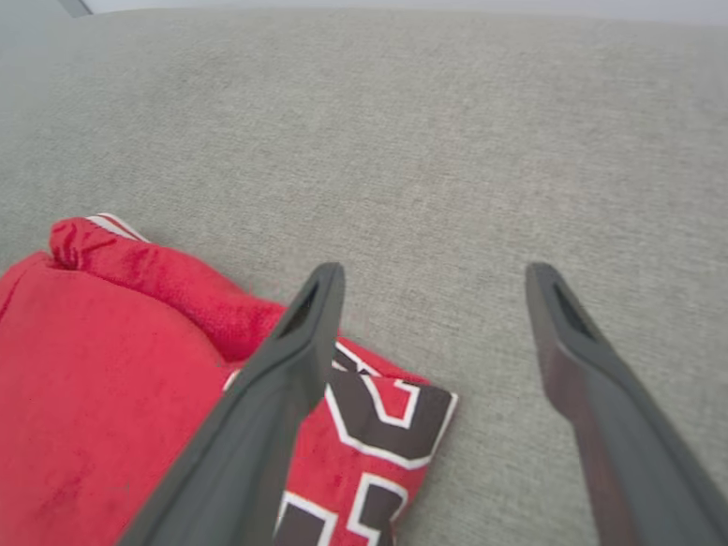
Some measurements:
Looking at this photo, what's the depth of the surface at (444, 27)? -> About 0.346 meters
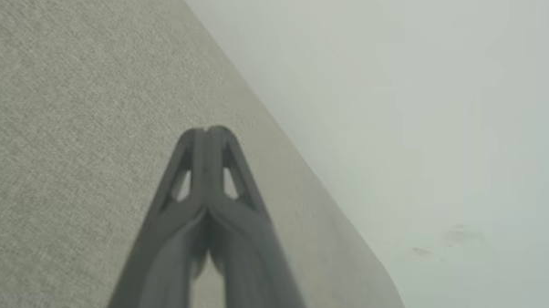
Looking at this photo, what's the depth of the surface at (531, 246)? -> About 0.990 meters
